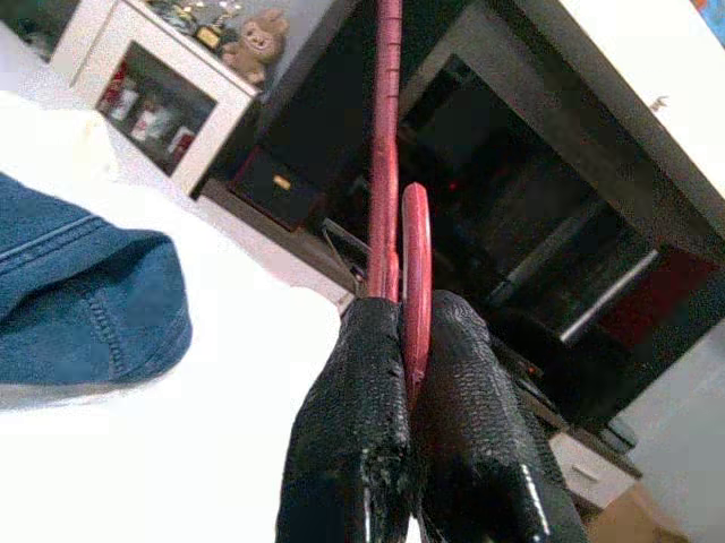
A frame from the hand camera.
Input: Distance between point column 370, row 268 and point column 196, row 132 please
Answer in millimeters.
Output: around 1325 millimeters
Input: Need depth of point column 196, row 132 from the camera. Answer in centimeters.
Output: around 128 centimeters
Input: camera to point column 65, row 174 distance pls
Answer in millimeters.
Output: around 443 millimeters
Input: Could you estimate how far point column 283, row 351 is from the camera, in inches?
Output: around 17 inches
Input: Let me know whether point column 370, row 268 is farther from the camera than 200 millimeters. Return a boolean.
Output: false
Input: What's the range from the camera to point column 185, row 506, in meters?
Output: around 0.24 meters
